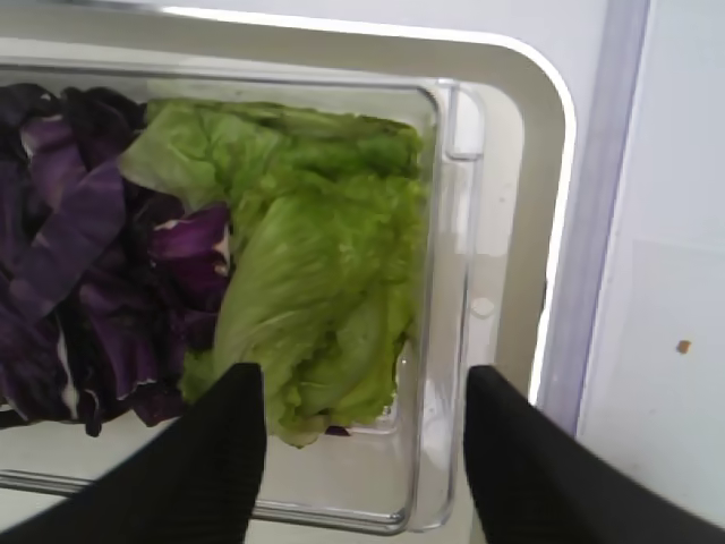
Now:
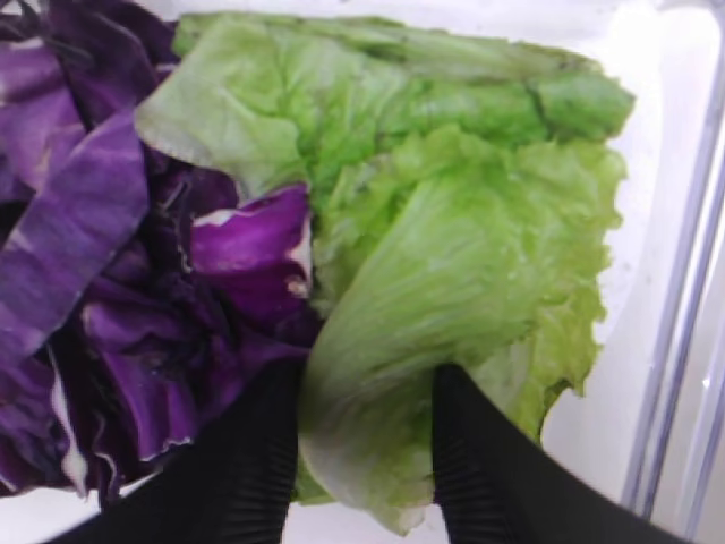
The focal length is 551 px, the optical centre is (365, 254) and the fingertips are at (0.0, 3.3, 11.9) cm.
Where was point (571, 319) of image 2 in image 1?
[406, 292]
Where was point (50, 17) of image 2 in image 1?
[67, 102]
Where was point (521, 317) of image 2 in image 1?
[357, 289]
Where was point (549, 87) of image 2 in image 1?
[363, 143]
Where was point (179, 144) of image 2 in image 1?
[145, 178]
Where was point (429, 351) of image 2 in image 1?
[295, 309]
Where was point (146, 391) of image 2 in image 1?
[121, 345]
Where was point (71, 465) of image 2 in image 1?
[68, 395]
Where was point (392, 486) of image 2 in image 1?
[281, 411]
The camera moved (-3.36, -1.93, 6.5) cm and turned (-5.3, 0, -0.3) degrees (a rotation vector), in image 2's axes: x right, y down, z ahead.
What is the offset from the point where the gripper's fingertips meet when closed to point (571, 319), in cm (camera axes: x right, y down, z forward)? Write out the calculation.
Same point in image 1: (406, 292)
Lens distortion: small
Corrected for the turn = (406, 292) rotated by (5.3, 0, 0.3) degrees = (406, 241)
Parallax in x = 406 - 571 = -165 px
Pixels from centre = 406 - 365 = 41 px
Depth = (focal length * move right - pixels from centre * move ahead) / parallax = (551 * (-3.36) - 41 * 6.5) / (-165) = (-1851.36 - 266.5) / (-165) = -2117.86 / (-165) = 12.8 cm
Right of the camera = (x - centre x) * depth / focal length = (571 - 365) * 12.8 / 551 = 4.8 cm
Down from the camera = (y - centre y) * depth / focal length = (319 - 254) * 12.8 / 551 = 1.5 cm
From the fingertips = (right, down, depth) - fingertips = (4.8, 1.5, 12.8) - (0.0, 3.3, 11.9) = (4.8, -1.8, 0.9) cm
Between the fingers? maybe
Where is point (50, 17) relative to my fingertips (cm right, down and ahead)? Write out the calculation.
Same point in image 1: (67, 102)
Lens distortion: small
Corrected for the turn = (67, 102) rotated by (5.3, 0, 0.3) degrees = (59, 44)
Parallax in y = 44 - 17 = 27 px
Pixels from centre = 44 - 254 = -210 px
Depth = (focal length * move down - pixels from centre * move ahead) / parallax = (551 * (-1.93) - (-210) * 6.5) / 27 = (-1063.43 - (-1365)) / 27 = 301.57 / 27 = 11.2 cm
Right of the camera = (x - centre x) * depth / focal length = (50 - 365) * 11.2 / 551 = -6.4 cm
Down from the camera = (y - centre y) * depth / focal length = (17 - 254) * 11.2 / 551 = -4.8 cm
From the fingertips = (right, down, depth) - fingertips = (-6.4, -4.8, 11.2) - (0.0, 3.3, 11.9) = (-6.4, -8.1, -0.7) cm
Between the fingers? no
